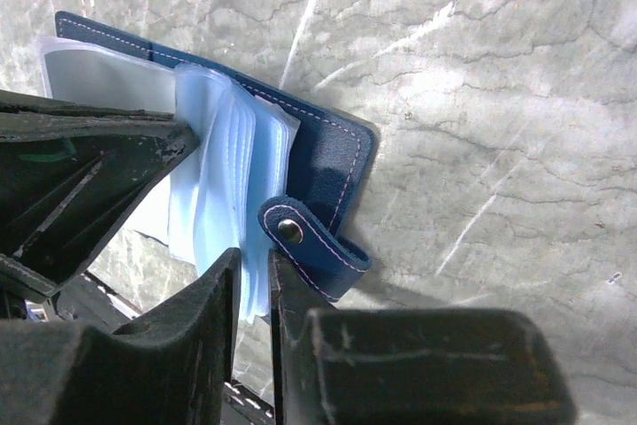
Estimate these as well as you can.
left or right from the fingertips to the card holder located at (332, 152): Right
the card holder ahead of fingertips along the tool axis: 0.016 meters
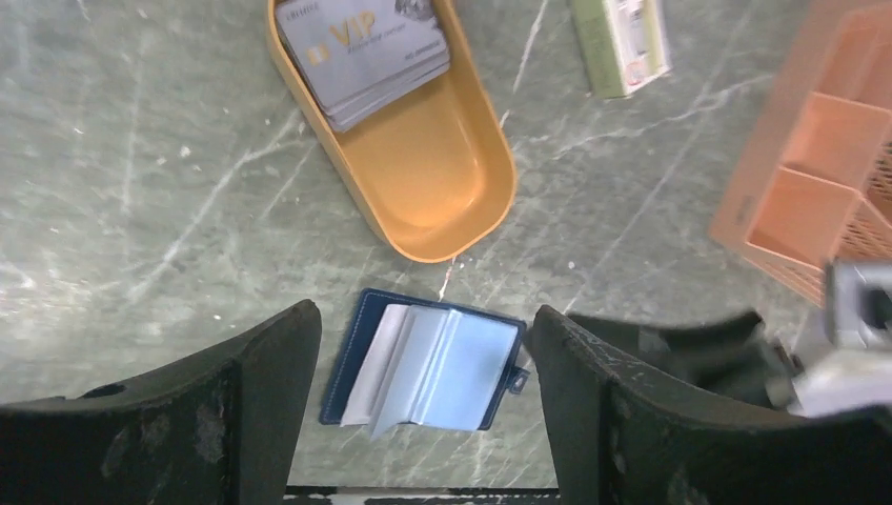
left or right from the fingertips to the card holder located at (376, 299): Left
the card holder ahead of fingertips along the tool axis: 0.094 meters
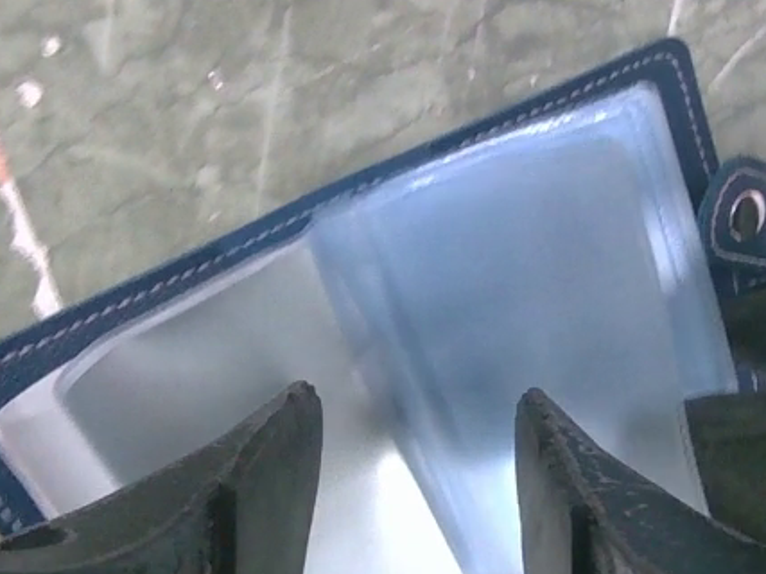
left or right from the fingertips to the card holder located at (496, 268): Right
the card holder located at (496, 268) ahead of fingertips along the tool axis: 0.025 meters
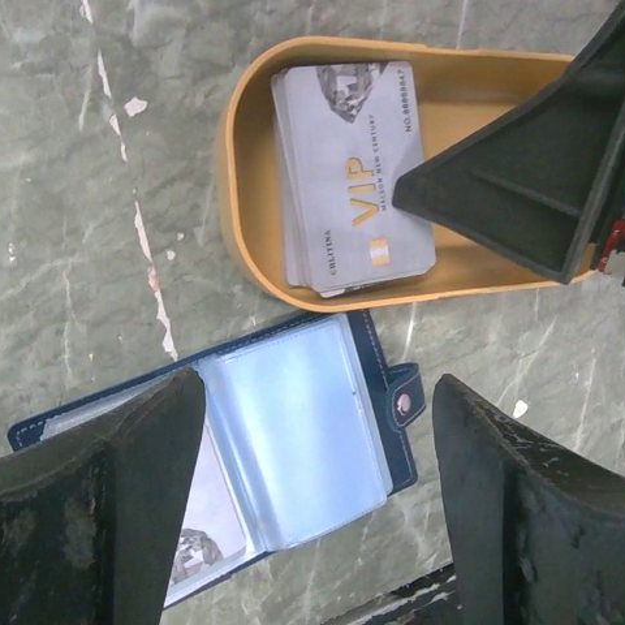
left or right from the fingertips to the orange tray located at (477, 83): Right
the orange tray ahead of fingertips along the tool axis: 0.169 meters
